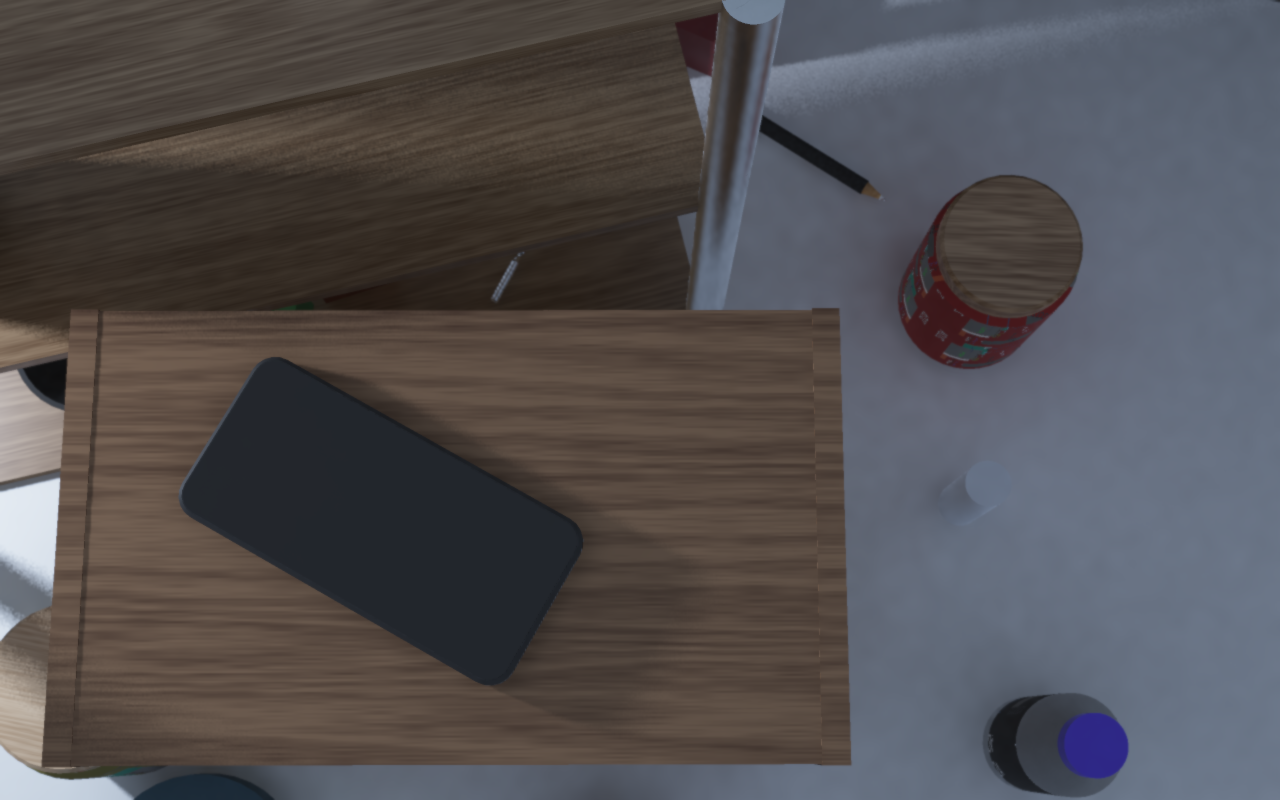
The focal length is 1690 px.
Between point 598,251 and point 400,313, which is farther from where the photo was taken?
point 598,251

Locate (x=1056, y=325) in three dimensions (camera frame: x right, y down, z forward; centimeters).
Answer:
(23.9, -4.3, 96.9)

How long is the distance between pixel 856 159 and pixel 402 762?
508 mm

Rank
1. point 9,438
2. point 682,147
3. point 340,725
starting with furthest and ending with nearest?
1. point 9,438
2. point 682,147
3. point 340,725

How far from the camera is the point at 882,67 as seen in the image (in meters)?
0.999

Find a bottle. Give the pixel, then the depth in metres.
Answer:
[1055, 744], 0.805 metres

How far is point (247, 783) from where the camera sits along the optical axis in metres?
0.908

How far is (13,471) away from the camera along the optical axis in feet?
3.093

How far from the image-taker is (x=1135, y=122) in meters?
0.992

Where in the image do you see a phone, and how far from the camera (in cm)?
(382,520), 62.4 cm

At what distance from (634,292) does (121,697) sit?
0.427 m

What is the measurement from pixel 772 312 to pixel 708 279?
0.197m

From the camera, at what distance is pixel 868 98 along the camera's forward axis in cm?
99.5

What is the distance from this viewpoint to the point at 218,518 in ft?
2.048

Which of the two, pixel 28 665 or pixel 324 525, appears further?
pixel 28 665

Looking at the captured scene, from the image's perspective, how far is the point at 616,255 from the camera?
3.174 feet

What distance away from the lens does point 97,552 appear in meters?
0.630

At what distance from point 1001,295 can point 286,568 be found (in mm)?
397

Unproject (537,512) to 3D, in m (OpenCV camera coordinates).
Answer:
(-0.038, 0.042, 0.625)
